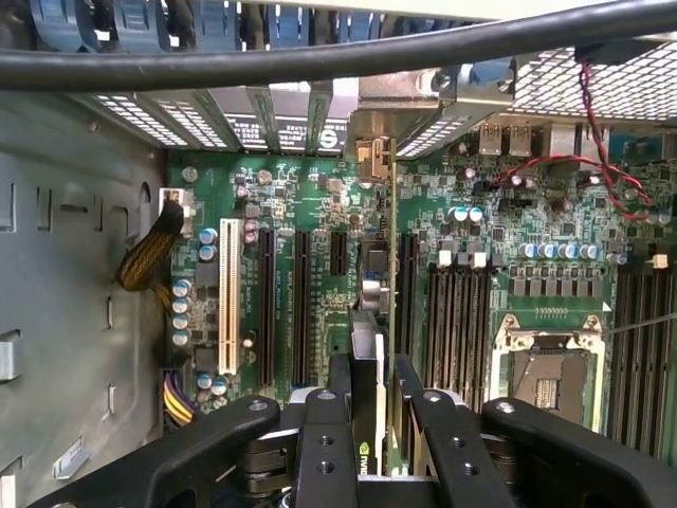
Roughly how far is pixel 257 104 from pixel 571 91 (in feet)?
0.424

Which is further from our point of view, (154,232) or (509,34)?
(154,232)

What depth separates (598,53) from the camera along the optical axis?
11.5 centimetres

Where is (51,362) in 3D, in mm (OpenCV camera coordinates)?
(-96, 35, 137)

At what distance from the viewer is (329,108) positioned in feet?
0.495

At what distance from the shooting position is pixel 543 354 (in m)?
0.258

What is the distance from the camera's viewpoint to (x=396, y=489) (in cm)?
7.9

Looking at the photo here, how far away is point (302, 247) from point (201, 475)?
161mm

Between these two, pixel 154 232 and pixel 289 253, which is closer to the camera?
pixel 154 232

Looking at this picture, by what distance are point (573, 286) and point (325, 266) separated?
15.4 cm

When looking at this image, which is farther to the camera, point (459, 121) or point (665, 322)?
point (665, 322)

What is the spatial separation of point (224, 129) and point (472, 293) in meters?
0.165

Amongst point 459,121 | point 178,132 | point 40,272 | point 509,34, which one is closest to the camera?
point 509,34

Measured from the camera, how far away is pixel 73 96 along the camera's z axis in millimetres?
137

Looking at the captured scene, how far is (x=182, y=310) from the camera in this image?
23.1 cm

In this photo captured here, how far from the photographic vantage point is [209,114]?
160 mm

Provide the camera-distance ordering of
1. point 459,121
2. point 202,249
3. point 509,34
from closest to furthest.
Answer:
1. point 509,34
2. point 459,121
3. point 202,249

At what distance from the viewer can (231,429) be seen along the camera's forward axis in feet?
0.308

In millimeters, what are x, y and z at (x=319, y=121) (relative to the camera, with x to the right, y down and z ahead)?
(-7, -57, 171)

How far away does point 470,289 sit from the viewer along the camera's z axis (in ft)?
0.815

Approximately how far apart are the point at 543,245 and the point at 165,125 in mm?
219

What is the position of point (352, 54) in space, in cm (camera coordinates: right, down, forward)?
(0.3, -4.4, 9.0)

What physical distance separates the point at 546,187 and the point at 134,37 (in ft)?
0.764
